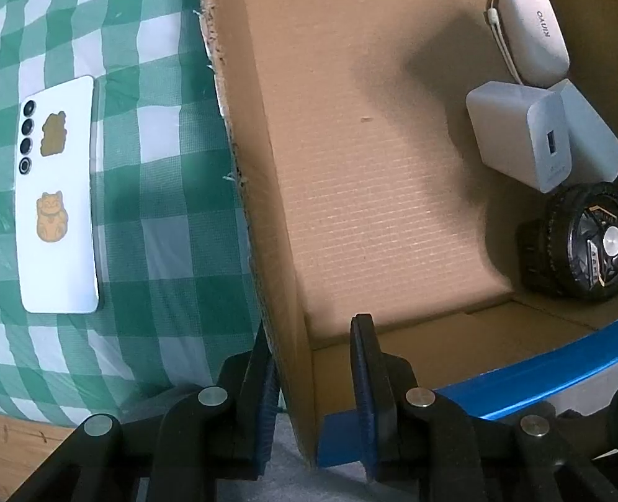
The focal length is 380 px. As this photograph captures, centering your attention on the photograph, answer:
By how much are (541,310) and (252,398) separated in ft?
0.545

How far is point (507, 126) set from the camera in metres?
0.161

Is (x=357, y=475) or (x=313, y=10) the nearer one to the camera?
(x=313, y=10)

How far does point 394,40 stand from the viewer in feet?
0.659

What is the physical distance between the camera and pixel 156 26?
0.205 m

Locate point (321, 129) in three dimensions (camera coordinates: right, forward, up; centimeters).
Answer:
(0.7, 20.6, 6.8)

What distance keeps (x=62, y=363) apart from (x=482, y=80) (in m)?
0.341

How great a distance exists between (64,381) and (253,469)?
235mm

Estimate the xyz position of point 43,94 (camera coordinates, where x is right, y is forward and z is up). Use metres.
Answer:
(-0.195, 0.211, 0.110)

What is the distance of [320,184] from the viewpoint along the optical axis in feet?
0.682

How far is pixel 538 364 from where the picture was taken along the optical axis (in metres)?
0.114

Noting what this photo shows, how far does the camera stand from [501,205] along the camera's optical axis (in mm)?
208

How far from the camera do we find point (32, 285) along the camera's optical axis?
217 millimetres

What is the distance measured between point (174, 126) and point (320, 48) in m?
0.099

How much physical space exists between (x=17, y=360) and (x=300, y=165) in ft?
0.858

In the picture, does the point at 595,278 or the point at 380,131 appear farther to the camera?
the point at 380,131

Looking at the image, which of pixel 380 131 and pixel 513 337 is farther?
pixel 380 131

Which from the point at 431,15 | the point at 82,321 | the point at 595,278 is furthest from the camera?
the point at 82,321

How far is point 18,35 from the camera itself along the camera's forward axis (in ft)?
0.678

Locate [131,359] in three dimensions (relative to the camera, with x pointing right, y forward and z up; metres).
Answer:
(-0.115, 0.221, -0.072)

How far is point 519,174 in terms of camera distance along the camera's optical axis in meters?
0.173

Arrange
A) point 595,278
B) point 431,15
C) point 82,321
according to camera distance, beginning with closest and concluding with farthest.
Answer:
point 595,278
point 431,15
point 82,321

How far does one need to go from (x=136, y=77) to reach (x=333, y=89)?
12.7 centimetres
